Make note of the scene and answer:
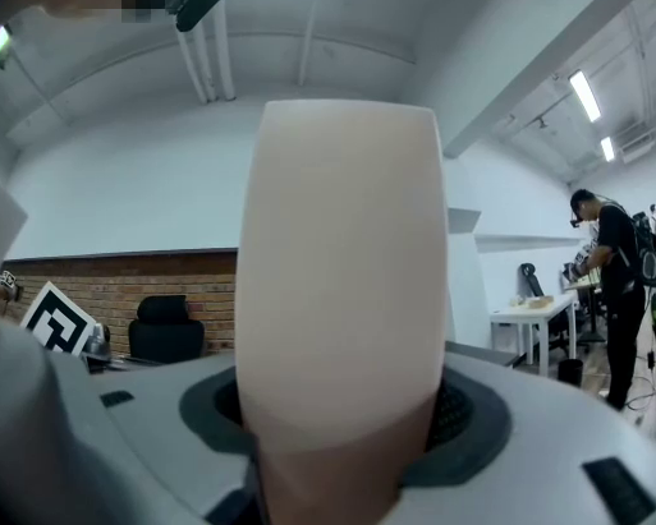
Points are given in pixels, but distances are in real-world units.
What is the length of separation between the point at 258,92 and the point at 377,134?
6.755 feet

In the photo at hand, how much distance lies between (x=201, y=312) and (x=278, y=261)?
1.337m

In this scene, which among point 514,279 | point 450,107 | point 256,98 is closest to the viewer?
point 450,107

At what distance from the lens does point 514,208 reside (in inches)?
67.18

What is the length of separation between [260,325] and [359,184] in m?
0.061

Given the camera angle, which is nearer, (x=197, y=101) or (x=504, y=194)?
(x=197, y=101)

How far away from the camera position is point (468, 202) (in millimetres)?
1236

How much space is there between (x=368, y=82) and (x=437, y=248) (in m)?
2.355

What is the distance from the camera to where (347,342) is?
63 mm

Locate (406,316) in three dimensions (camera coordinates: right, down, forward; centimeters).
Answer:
(2.6, 1.9, 6.2)

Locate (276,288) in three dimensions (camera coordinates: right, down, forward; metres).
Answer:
(-0.018, 0.009, 0.065)

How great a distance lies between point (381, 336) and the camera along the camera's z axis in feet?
0.203

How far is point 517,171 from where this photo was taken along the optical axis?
6.274 ft

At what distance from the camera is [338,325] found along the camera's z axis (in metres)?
0.063

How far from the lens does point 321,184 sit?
66 millimetres

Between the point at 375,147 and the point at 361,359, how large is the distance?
3.09 inches

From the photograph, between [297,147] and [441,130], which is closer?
[297,147]

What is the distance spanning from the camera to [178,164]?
110.9 centimetres

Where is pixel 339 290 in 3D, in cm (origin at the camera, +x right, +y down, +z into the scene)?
(0.4, 0.9, 6.4)

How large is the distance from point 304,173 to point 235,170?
4.599ft

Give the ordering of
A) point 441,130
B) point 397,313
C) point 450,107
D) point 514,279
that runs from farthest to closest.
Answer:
point 514,279, point 441,130, point 450,107, point 397,313

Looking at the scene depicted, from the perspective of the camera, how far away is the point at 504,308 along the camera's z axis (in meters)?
1.418

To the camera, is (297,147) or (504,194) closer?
(297,147)
